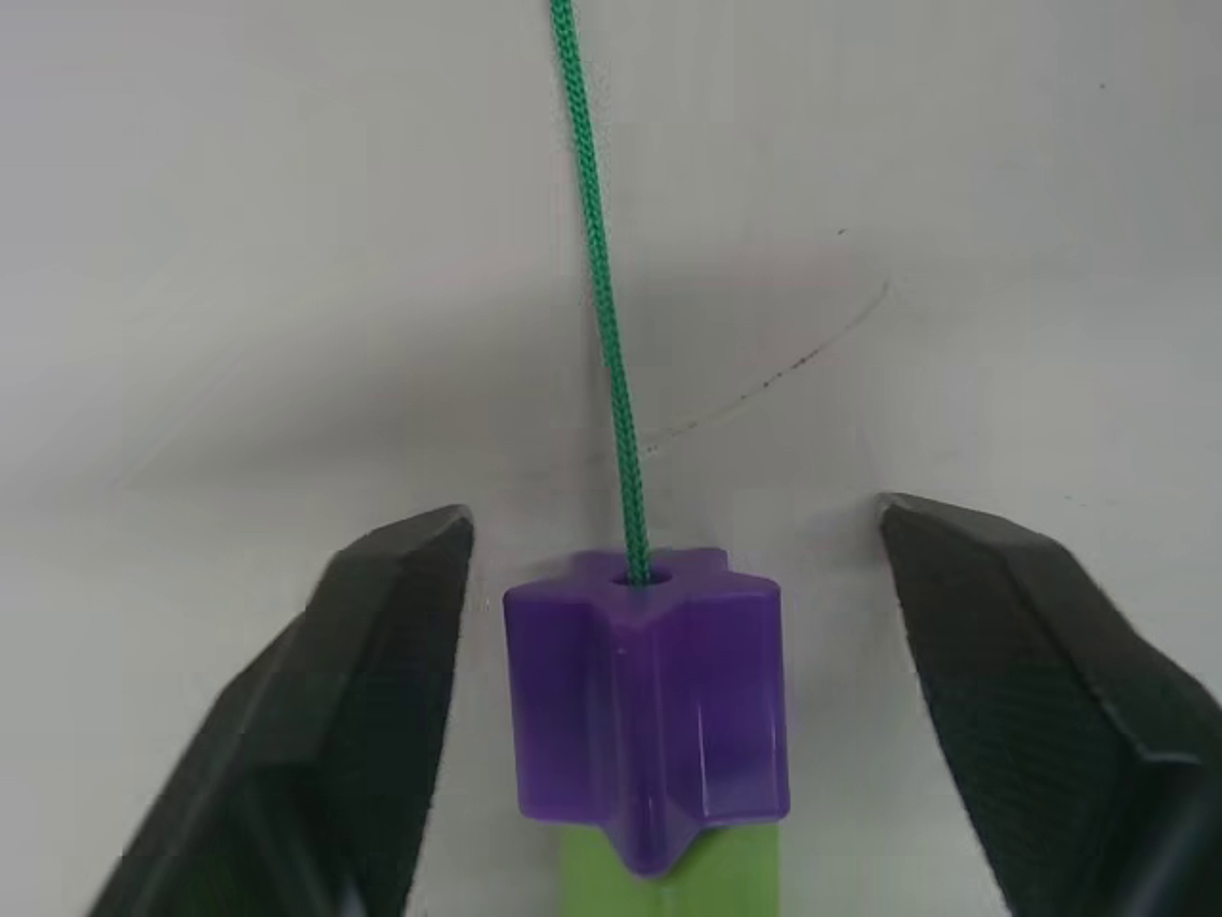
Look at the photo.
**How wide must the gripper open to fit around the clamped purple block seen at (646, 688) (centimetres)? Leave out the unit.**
3.2

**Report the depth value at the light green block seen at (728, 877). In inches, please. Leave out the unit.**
3.7

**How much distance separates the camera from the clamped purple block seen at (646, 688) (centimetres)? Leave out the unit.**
8.0

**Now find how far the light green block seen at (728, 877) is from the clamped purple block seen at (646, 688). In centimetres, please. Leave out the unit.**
3.2

